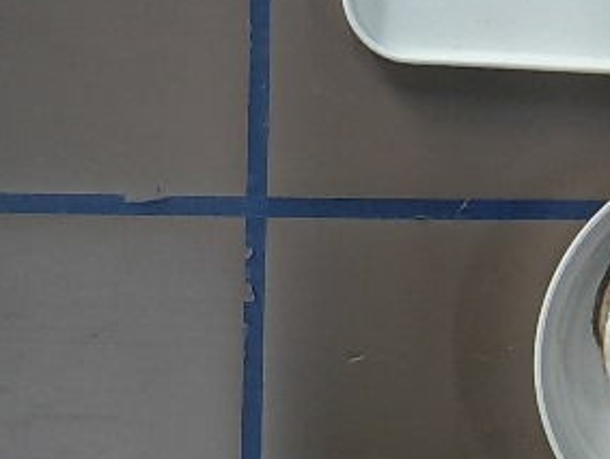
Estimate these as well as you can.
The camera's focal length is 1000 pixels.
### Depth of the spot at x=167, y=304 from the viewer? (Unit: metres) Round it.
~0.49 m

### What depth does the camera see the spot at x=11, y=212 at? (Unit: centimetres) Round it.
~49 cm

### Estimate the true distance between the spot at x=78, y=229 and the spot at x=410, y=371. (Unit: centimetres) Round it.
~18 cm

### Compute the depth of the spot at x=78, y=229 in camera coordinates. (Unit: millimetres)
~487 mm

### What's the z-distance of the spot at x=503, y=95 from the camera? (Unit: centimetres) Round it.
~49 cm

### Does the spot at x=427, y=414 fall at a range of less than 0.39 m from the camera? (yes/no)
no

